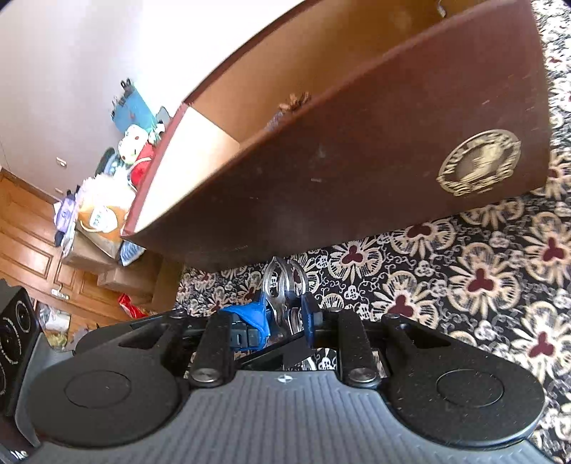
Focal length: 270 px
**Which sits closer to the camera, the spot at pixel 393,306 or the spot at pixel 166,360, in this frame?**
The spot at pixel 166,360

**Distance of the open brown box at 357,161 from the lens? A rough figure will do.**
9 centimetres

**Which of these is closer to the viewer: the spot at pixel 122,85 or the flowered cloth at 464,286?**
The flowered cloth at 464,286

